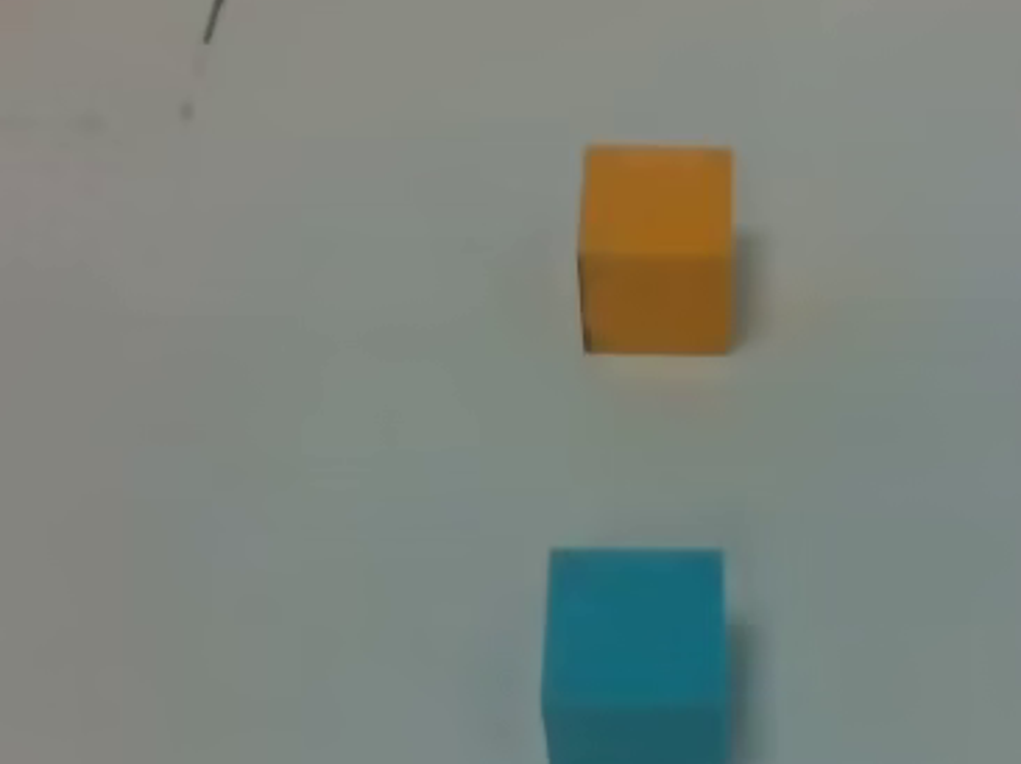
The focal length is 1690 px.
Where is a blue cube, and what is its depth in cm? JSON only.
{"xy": [637, 667], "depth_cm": 37.5}
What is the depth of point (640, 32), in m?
0.574
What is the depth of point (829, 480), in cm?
46.2
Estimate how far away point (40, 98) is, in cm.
55.1
